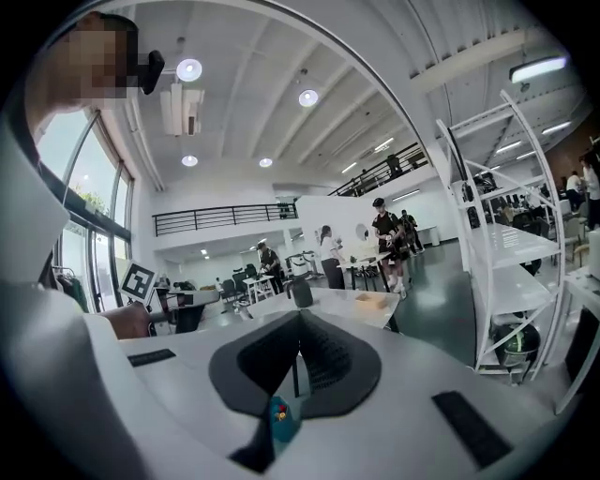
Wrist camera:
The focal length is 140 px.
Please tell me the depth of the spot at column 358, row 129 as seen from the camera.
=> I'd say 5.40 m.
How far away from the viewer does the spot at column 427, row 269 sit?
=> The depth is 2.55 m.
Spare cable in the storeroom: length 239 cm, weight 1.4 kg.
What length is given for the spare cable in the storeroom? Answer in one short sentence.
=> The spare cable is listed as 239 cm long.
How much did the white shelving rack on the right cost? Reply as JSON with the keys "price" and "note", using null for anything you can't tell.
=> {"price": null, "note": "The photo doesn't show what the rack cost."}
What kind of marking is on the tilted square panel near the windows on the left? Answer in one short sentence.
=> It has a bold black-and-white blocky marking, like a fiducial tag.
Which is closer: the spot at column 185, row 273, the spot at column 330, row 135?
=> It looks like the spot at column 330, row 135 is nearer.
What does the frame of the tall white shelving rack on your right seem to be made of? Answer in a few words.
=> White-painted metal, it seems.
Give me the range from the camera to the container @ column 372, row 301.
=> Roughly 0.68 m from the viewpoint.
